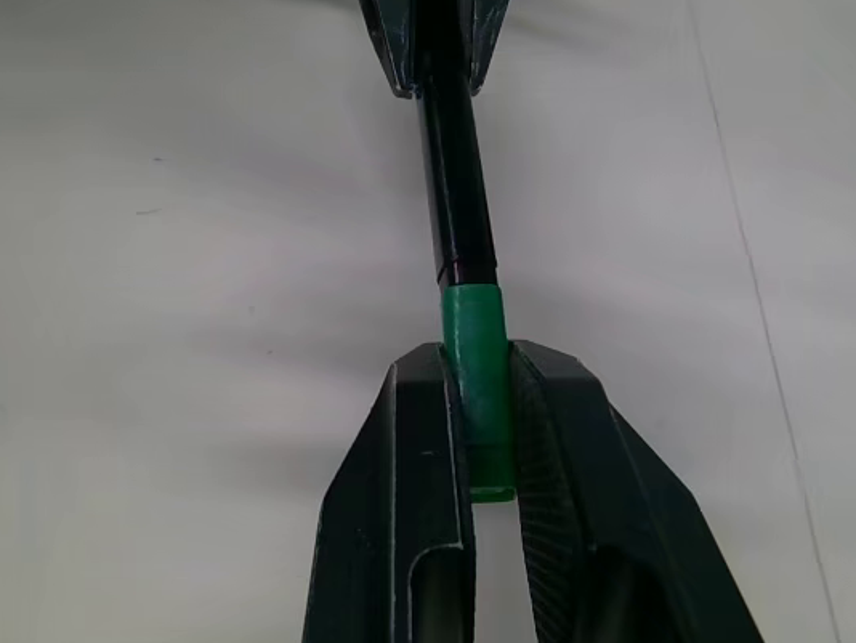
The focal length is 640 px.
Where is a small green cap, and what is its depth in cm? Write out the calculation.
Position in the image: (473, 334)
Endpoints: (473, 283), (484, 501)
Apparent size = √((484 - 473)² + (501 - 283)²) = 218 px
True size ≈ 3.3 cm
Depth = focal length × true size / apparent size = 640 × 3.3 / 218 = 9.7 cm
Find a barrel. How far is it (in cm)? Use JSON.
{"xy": [457, 188], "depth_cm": 10.7}
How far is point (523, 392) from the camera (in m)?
0.085
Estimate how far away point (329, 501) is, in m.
0.067
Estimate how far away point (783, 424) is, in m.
0.261
